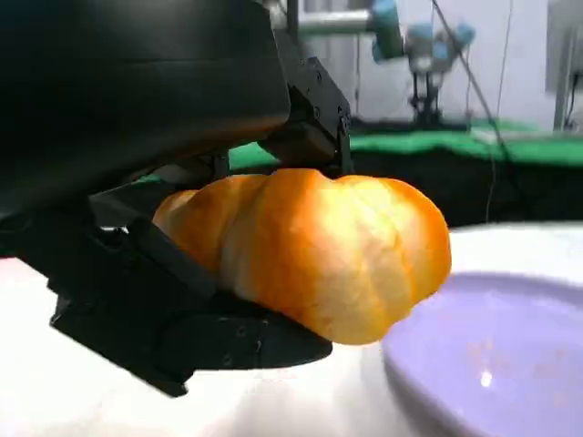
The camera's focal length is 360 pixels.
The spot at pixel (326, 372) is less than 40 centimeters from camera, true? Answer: yes
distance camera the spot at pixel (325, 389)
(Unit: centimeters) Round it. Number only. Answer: 23
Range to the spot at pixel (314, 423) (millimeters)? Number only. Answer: 202
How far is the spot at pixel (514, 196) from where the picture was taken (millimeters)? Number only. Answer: 787
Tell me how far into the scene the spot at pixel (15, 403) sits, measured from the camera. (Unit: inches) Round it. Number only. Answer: 9
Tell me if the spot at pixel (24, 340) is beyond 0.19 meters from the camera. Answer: yes
